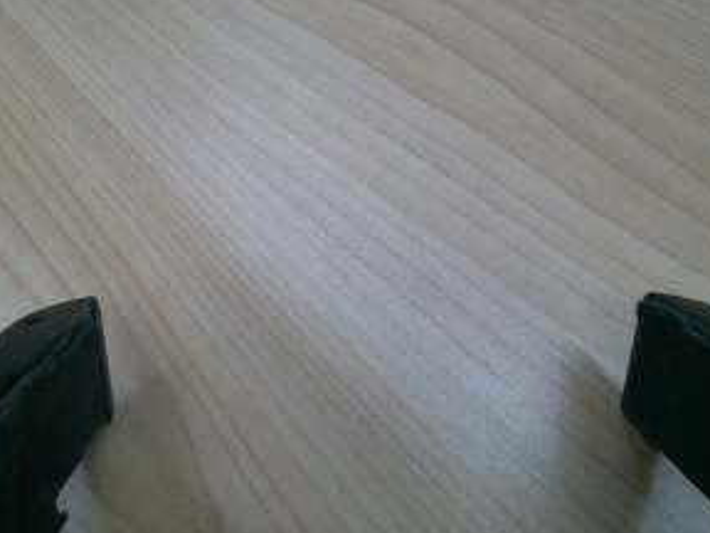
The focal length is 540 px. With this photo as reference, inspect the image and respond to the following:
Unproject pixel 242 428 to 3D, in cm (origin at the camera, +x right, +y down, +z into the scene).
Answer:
(-2.0, 2.8, 9.1)

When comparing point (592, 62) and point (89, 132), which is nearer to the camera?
point (89, 132)

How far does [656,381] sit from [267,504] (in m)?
0.06

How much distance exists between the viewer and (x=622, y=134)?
0.425 ft

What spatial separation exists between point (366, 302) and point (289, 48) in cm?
7.2

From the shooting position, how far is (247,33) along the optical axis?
5.41 inches

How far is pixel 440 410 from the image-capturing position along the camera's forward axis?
9.6 cm

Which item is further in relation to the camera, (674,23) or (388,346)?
(674,23)

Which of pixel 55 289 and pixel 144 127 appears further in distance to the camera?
pixel 144 127

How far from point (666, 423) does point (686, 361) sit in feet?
0.03

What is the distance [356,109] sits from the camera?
0.418 feet

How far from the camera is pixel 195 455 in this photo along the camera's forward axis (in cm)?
8.9

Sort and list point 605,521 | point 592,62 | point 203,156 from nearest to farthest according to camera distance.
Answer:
point 605,521, point 203,156, point 592,62

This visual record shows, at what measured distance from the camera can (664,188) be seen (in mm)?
123

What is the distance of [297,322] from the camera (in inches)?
3.99

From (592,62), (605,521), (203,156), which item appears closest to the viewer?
(605,521)

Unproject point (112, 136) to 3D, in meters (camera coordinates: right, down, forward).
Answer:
(-0.056, -0.030, 0.119)

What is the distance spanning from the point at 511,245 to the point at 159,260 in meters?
0.07

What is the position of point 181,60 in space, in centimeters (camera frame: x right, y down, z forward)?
(-4.3, -5.1, 13.1)

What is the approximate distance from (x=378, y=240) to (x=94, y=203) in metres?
0.06

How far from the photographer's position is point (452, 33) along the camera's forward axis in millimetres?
142

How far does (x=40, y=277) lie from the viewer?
0.10m
